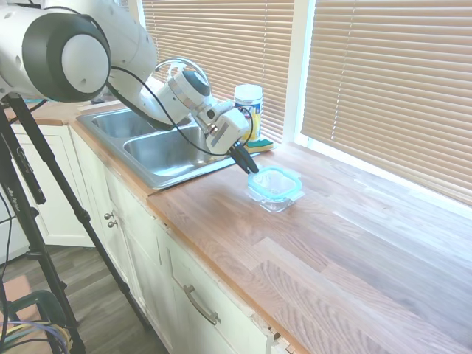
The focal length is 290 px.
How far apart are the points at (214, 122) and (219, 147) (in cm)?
9.3
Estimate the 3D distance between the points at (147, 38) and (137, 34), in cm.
2.8
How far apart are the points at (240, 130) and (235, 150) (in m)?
0.085
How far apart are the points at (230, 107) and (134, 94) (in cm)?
25.8
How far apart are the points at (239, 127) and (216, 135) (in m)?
0.120
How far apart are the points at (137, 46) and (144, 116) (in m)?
0.214
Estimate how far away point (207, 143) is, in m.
0.897
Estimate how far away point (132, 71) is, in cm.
53.1
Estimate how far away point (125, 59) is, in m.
0.502
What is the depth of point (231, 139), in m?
0.788
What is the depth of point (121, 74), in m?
0.527
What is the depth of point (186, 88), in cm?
70.7
